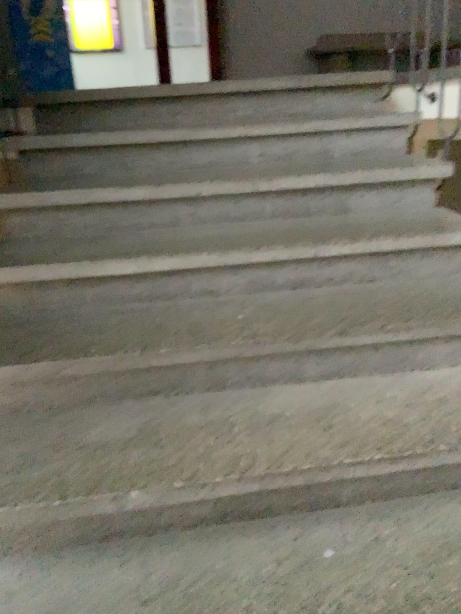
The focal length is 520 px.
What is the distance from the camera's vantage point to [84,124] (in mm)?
2217

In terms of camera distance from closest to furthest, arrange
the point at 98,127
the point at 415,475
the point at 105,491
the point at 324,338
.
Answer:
the point at 105,491, the point at 415,475, the point at 324,338, the point at 98,127

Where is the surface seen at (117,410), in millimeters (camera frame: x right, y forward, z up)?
(-292, 1347, -287)

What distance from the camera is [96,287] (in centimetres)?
166

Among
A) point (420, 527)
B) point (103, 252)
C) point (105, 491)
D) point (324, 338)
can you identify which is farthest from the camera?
point (103, 252)

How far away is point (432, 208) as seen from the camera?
6.05 ft

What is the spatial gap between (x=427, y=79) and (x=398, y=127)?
23 centimetres

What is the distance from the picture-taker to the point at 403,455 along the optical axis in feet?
3.77

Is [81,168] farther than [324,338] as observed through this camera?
Yes

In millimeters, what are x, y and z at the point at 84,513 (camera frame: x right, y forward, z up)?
(-304, 1078, -445)

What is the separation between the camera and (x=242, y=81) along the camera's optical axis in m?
2.32

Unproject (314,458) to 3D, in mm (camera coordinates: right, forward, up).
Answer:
(186, 1129, -346)

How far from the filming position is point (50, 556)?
1109mm

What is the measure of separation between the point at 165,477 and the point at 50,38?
11.1 ft

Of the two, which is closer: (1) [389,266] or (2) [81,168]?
(1) [389,266]

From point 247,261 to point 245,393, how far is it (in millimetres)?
416

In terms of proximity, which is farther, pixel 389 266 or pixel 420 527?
pixel 389 266

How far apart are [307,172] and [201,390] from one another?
1.01 m

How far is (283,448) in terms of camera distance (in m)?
1.17

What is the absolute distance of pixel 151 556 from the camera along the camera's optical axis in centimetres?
110

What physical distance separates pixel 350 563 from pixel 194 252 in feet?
3.37

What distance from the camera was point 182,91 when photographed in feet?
7.41

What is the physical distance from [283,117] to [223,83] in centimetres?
31
